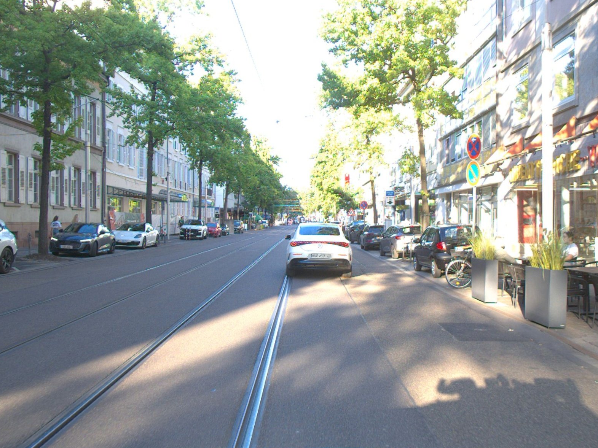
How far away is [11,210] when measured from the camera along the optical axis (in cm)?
3063

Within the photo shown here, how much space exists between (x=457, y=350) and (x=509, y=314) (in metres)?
3.46

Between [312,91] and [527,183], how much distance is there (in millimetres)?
18958

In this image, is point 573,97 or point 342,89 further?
point 342,89

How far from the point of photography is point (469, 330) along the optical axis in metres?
8.78

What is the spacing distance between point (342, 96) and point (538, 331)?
1639 centimetres

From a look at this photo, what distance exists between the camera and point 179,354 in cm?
698

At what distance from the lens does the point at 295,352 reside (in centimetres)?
711

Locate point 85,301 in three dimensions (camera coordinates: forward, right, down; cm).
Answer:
(1156, -395, 137)

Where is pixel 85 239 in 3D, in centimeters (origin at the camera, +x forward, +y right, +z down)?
(2710, -929, 64)

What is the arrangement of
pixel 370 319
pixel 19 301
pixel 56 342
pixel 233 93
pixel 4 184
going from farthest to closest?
pixel 233 93
pixel 4 184
pixel 19 301
pixel 370 319
pixel 56 342

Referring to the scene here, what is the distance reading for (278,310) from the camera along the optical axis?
35.1ft

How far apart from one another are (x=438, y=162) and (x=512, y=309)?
28600mm

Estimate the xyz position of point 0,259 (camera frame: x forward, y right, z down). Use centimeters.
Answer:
(1890, -902, 103)

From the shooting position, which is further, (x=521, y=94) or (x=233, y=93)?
(x=233, y=93)

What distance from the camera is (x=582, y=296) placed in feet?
31.7

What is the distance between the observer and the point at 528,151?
1932cm

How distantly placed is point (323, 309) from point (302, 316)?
0.94 m

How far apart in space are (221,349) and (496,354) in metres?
3.24

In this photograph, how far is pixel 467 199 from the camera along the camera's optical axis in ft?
107

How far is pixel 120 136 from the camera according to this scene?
49190 millimetres

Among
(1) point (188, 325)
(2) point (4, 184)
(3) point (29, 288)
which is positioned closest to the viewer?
(1) point (188, 325)

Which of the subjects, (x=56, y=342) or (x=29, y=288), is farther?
(x=29, y=288)
